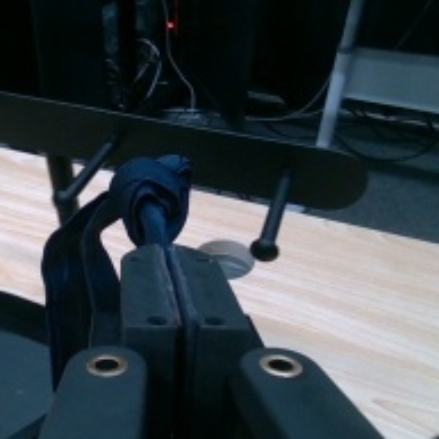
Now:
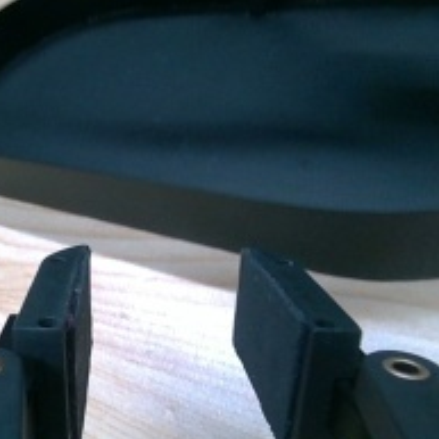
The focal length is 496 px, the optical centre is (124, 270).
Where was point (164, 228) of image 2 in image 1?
out of view
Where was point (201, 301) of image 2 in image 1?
out of view
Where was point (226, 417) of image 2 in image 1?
out of view
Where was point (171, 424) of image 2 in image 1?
out of view
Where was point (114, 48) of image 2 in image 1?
out of view
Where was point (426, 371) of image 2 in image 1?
on the gripper
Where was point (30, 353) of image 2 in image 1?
on the gripper
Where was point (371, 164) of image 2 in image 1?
out of view
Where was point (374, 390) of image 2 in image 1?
on the gripper
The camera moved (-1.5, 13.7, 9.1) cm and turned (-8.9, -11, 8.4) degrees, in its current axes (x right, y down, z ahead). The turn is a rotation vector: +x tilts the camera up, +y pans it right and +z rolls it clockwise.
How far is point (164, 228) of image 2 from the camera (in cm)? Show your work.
Same point in image 1: out of view, so can't triangulate
Depth by eye: about 17.4 cm
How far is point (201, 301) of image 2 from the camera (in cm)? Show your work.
Same point in image 1: out of view, so can't triangulate
Depth by eye: about 15.9 cm
